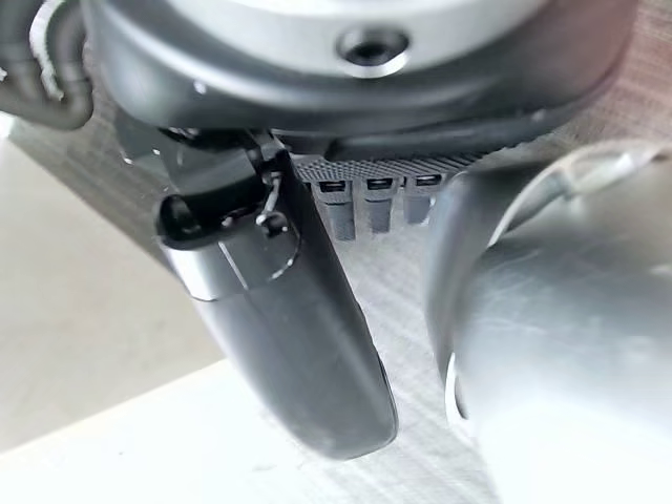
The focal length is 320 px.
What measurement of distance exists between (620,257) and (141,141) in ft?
0.327

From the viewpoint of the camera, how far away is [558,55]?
4.5 cm

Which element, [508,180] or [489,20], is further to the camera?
[508,180]

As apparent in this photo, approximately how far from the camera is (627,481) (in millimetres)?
63

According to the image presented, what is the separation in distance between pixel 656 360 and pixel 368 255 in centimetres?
54.2

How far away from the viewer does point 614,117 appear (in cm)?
45.9

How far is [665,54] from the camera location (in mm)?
430

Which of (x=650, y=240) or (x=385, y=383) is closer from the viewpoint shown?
(x=650, y=240)

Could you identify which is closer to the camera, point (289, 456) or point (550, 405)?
point (550, 405)

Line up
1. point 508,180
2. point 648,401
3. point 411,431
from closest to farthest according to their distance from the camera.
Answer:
point 648,401
point 508,180
point 411,431

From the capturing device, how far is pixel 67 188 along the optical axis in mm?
774

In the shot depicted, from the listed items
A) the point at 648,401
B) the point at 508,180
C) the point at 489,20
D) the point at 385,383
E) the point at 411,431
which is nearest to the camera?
the point at 489,20

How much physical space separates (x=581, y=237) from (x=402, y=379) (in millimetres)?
562

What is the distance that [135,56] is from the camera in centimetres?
4.3

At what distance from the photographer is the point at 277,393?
0.249 feet

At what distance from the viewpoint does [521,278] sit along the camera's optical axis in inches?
3.12

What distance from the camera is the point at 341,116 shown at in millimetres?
49

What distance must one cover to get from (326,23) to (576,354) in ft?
0.257

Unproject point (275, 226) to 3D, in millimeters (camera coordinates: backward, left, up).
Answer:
(-62, 12, 7)

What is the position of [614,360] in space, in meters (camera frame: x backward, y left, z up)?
(-0.065, -0.057, -0.020)

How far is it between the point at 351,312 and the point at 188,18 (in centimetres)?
6.3

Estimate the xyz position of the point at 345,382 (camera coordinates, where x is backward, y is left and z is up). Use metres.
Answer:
(-0.080, -0.003, -0.031)
